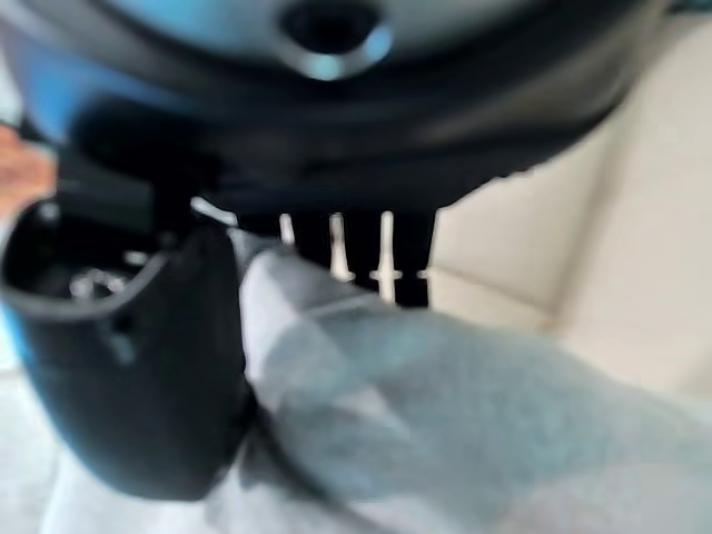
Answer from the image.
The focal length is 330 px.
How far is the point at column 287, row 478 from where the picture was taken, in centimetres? 9.5
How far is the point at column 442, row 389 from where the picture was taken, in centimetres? 10.0
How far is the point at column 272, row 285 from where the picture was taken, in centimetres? 11.2
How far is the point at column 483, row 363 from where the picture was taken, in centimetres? 10.5
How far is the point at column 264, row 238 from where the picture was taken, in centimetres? 10.3
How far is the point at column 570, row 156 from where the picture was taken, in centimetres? 47.7
